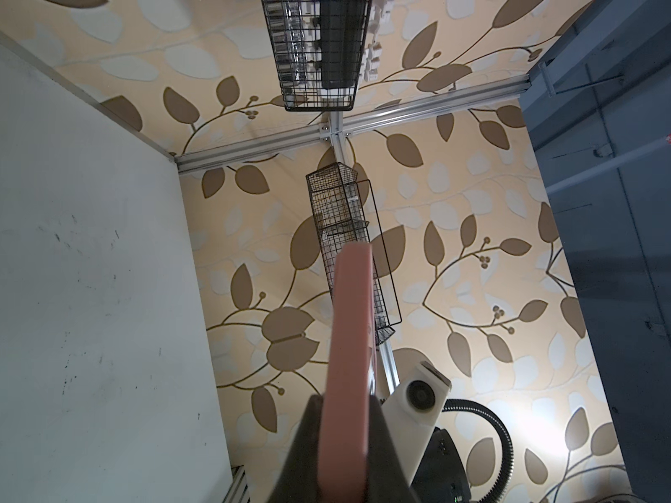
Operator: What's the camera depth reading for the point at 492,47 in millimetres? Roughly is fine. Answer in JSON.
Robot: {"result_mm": 602}
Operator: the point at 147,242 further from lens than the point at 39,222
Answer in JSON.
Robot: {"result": true}
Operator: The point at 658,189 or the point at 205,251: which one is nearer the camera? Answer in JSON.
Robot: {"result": "point at 205,251"}
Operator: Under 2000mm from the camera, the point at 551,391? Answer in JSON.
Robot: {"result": true}
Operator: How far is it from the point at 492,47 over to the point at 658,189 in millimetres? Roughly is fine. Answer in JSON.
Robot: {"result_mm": 2670}
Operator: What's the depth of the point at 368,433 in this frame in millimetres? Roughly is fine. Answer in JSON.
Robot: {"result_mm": 72}
